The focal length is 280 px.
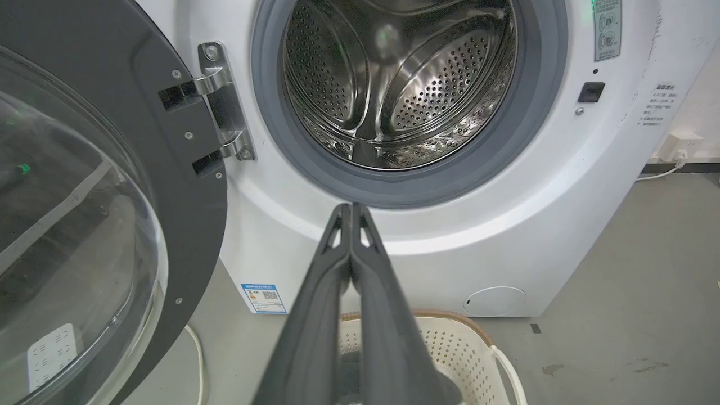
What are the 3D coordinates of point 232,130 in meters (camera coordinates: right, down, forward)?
(-0.153, -0.081, 0.342)

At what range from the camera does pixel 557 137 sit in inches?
12.89

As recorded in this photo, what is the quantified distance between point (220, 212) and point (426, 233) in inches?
11.73

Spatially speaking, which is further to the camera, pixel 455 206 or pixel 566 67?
pixel 455 206

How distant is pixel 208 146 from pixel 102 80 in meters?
0.10

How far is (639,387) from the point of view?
45.9 cm

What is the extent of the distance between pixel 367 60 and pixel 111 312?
419 millimetres

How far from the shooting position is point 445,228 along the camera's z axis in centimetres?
43.0

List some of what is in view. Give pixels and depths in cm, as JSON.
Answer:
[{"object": "white washing machine", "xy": [449, 236], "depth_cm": 43.4}, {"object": "steel drum", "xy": [400, 85], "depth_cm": 40.2}]

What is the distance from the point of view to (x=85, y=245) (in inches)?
9.88

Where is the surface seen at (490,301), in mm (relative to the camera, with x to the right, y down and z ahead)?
(257, 202, 519)

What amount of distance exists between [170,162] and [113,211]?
2.53 inches

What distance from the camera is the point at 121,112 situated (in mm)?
223

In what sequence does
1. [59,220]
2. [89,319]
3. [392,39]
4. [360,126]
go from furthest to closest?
1. [360,126]
2. [392,39]
3. [89,319]
4. [59,220]

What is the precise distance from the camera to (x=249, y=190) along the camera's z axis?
393mm

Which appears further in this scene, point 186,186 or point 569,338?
point 569,338

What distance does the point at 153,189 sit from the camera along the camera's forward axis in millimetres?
260

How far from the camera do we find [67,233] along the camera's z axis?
0.782ft
